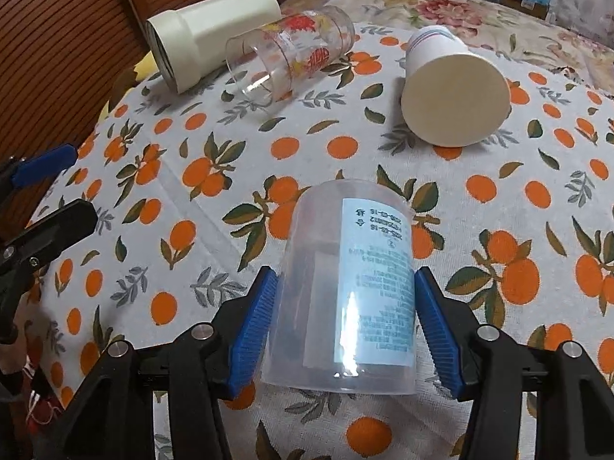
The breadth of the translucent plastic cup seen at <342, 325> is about 4.9 cm.
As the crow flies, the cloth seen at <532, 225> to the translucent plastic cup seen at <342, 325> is 13.8 cm.
